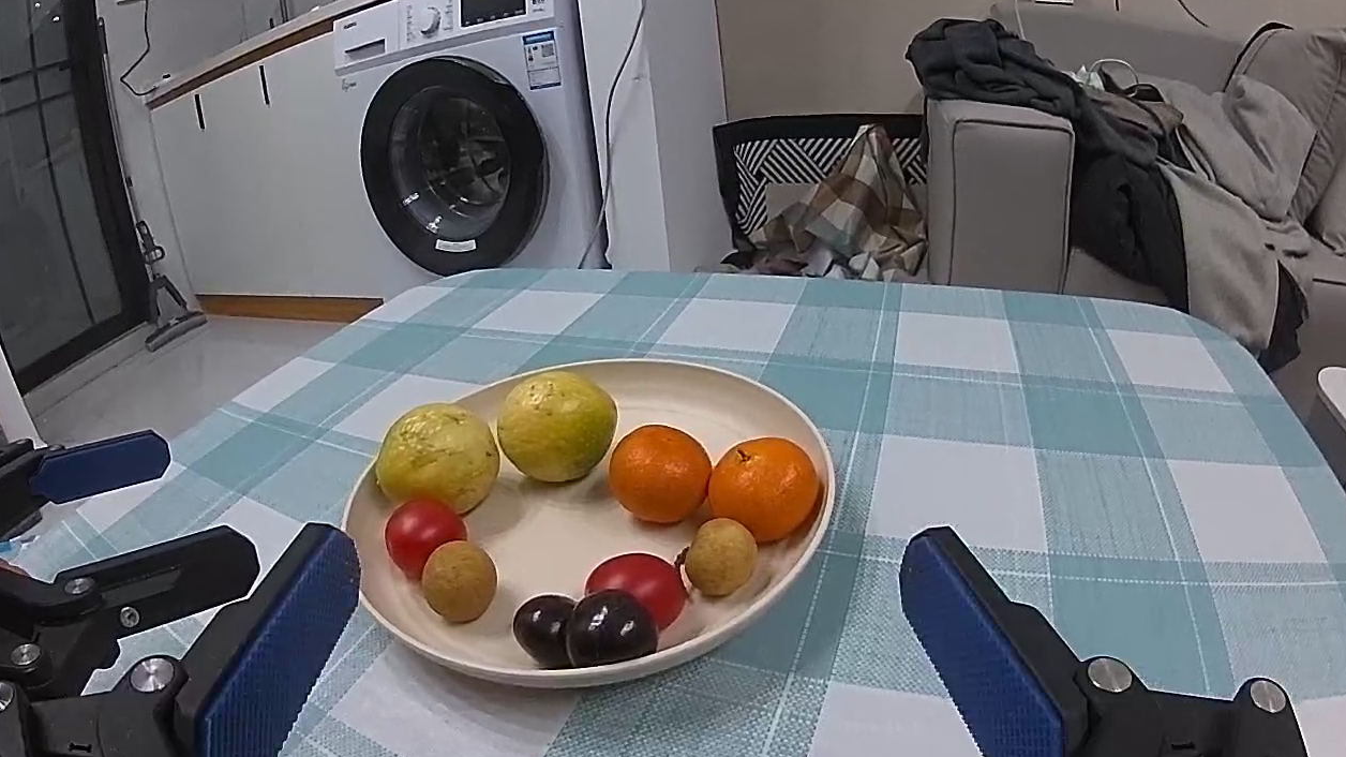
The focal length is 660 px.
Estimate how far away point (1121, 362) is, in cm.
31.4
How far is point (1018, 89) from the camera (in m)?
0.761
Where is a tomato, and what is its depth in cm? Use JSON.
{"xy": [638, 573], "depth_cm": 19.8}
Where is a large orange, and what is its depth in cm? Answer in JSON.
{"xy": [661, 471], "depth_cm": 24.4}
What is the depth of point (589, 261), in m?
1.290
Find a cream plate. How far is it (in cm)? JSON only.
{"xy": [542, 533], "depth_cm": 25.9}
